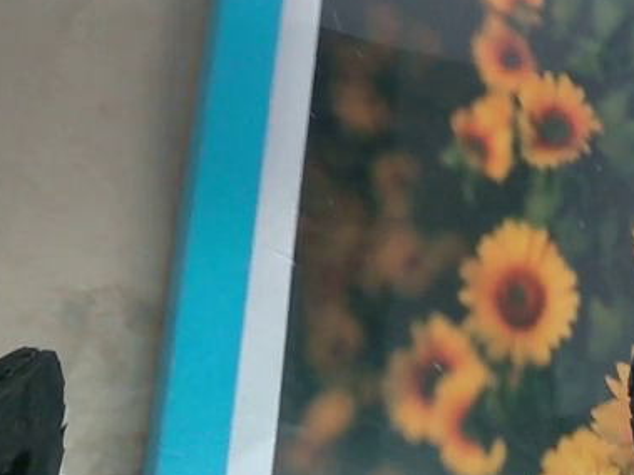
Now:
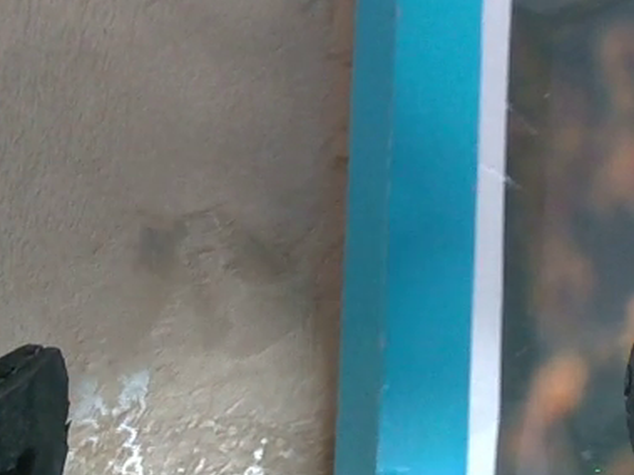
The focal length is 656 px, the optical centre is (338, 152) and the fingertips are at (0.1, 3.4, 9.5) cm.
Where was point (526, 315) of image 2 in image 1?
[305, 361]
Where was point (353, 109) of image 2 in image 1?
[178, 215]
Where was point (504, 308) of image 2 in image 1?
[286, 354]
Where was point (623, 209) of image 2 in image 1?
[389, 288]
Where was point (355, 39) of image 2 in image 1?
[186, 163]
